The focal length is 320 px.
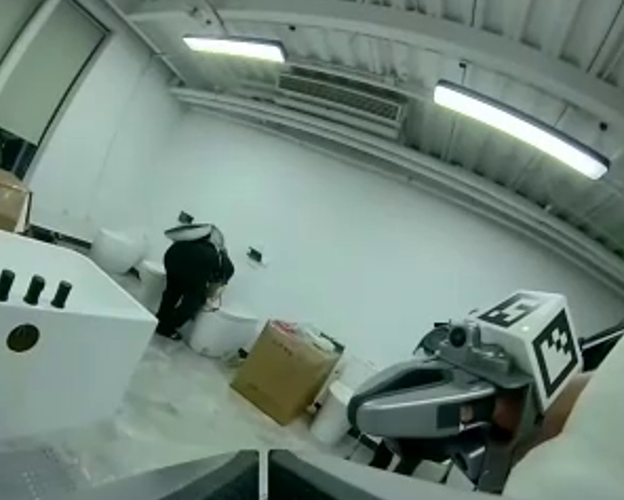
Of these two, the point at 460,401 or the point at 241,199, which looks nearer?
the point at 460,401

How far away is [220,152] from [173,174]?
2.349 ft

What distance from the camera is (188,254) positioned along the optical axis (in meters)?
2.45

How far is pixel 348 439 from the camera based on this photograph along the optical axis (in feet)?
7.64

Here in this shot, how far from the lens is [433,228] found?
3.14m

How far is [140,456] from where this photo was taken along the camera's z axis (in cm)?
105.5

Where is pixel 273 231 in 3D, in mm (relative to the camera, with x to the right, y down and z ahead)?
(-424, -214, 3497)

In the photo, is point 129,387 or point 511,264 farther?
point 511,264

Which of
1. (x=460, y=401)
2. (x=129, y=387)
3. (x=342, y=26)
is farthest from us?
(x=342, y=26)

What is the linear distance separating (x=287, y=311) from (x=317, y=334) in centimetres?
50.0

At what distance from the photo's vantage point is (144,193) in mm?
4127

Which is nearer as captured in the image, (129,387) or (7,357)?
(7,357)

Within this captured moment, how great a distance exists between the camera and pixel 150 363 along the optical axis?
1.91m

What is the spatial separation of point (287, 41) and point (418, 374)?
3.17 m

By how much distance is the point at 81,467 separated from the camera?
0.80 metres

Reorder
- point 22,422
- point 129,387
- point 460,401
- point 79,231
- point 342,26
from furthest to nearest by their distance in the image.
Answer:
point 79,231 → point 342,26 → point 129,387 → point 22,422 → point 460,401

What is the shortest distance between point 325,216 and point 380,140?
939mm

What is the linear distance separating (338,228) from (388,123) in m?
1.13

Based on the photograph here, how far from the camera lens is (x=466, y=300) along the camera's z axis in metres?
2.91

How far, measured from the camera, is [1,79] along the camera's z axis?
207.5cm

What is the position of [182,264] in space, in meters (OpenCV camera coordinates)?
(-1.051, 0.103, 2.450)

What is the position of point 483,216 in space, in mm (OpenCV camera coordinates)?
(1694, -363, 3059)

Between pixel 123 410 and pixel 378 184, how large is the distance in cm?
302.7
